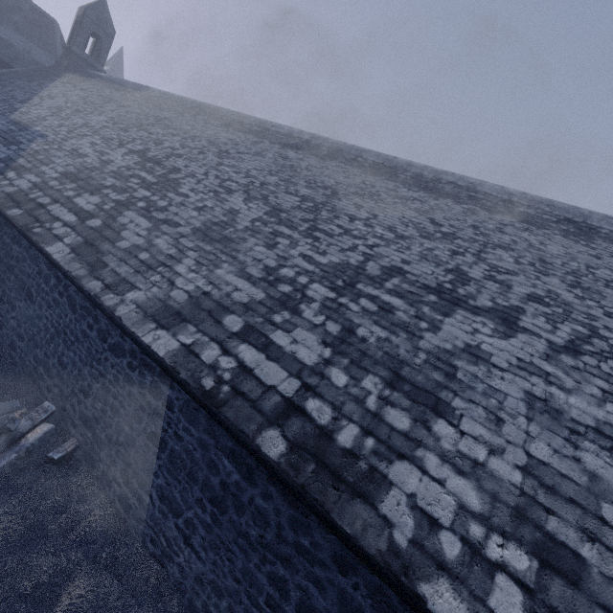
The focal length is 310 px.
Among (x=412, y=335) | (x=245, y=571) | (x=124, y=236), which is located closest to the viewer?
(x=245, y=571)

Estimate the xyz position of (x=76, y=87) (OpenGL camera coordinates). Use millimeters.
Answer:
(-11479, 10906, -15273)

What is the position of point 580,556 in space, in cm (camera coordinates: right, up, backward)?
(253, -230, -283)

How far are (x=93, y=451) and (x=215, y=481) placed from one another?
2624 millimetres

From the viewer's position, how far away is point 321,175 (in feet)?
30.2

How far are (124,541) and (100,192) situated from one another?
24.3 feet

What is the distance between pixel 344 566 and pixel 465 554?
3.81ft

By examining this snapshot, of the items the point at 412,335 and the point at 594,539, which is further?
the point at 412,335

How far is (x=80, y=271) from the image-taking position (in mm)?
5469

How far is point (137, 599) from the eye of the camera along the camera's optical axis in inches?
151

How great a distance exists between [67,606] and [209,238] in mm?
5709

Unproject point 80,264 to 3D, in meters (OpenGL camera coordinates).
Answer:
(-4.13, 0.76, -5.61)

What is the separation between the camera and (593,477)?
10.8ft

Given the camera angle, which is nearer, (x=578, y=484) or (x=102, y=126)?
(x=578, y=484)

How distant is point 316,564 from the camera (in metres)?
3.22

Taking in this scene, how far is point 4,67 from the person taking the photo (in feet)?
60.8

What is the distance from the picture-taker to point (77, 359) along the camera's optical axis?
5.47m

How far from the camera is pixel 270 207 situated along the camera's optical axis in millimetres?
7590

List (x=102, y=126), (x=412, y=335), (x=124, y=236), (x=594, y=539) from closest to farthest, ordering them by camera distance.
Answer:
(x=594, y=539)
(x=412, y=335)
(x=124, y=236)
(x=102, y=126)

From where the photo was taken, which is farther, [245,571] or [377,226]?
[377,226]

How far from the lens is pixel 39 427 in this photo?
5043mm

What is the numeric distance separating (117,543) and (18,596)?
987mm

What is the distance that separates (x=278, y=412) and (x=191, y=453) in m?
1.43
